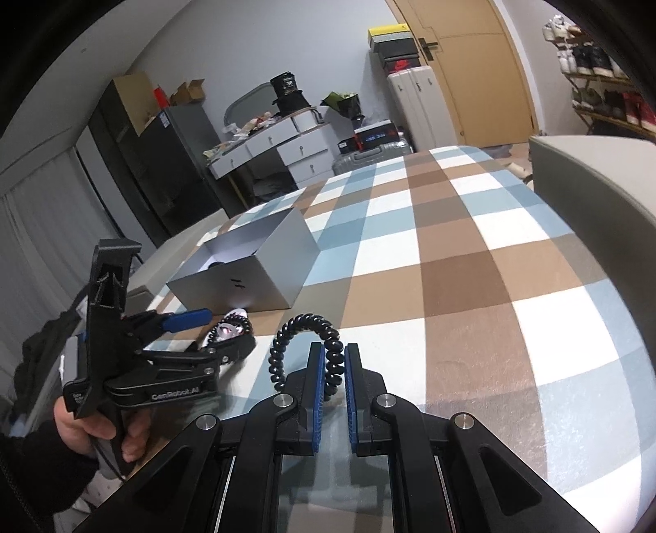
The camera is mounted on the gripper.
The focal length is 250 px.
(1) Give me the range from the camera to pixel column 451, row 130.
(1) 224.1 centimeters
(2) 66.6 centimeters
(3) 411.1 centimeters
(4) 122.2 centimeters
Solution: 4
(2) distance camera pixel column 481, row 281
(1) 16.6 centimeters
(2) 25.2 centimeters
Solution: 1
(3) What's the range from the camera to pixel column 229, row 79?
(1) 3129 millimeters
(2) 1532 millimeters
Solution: 2
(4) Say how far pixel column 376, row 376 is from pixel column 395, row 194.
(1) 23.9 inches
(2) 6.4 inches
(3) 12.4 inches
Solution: 3
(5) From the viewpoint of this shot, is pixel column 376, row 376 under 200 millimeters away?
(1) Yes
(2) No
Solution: 1
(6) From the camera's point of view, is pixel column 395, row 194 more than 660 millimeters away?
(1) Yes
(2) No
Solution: 2
